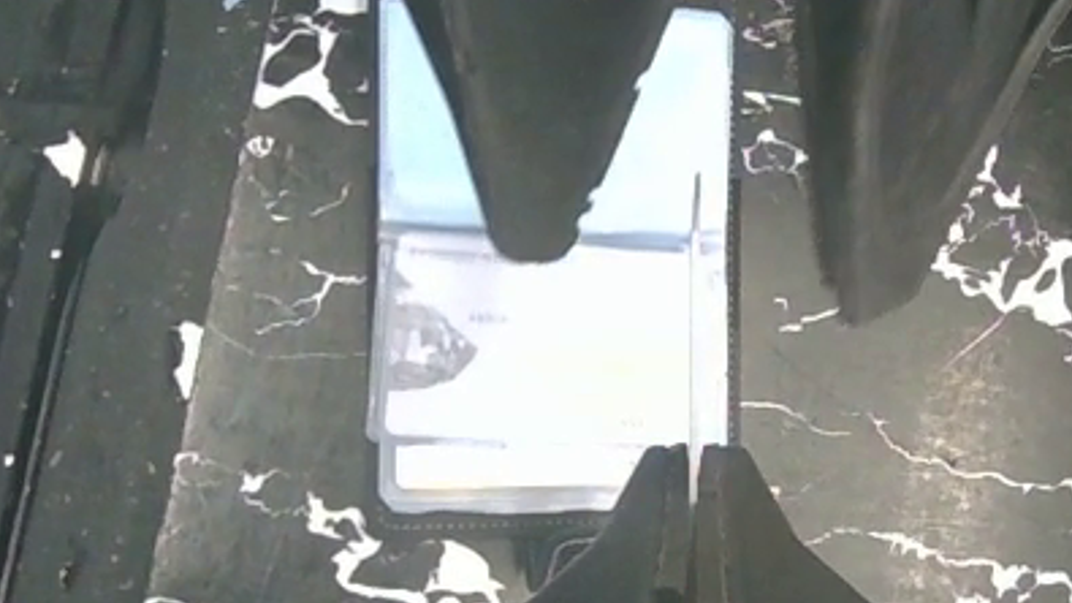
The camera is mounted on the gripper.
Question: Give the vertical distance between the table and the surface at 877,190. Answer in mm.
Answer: It's 208 millimeters up.

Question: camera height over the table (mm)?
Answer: It's 334 millimeters up.

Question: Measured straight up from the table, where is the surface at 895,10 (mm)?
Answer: Its height is 217 millimeters.

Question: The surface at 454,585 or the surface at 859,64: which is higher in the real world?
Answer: It's the surface at 859,64.

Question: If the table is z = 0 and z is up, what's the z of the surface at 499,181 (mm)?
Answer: Its height is 133 millimeters.

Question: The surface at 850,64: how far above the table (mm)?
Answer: Its height is 214 millimeters.

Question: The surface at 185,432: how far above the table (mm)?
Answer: It's 0 millimeters up.

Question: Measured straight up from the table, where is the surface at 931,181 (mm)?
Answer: Its height is 202 millimeters.

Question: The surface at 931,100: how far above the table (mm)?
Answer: Its height is 207 millimeters.

